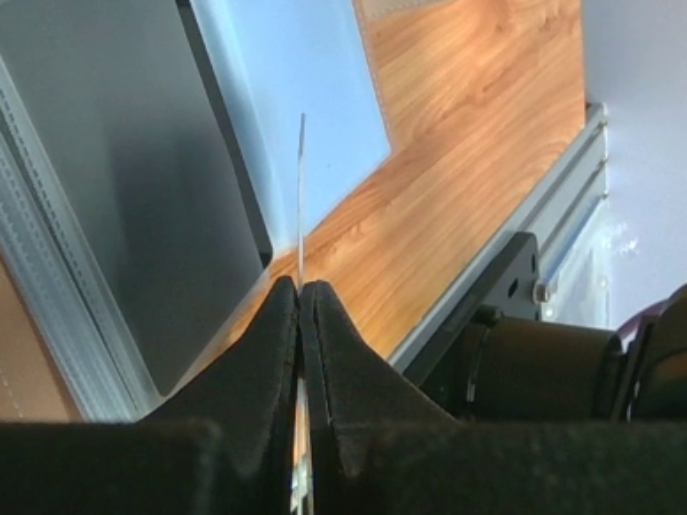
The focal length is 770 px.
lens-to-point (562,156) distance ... 48.9 cm.
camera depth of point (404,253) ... 30.1 cm.
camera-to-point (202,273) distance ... 17.3 cm.
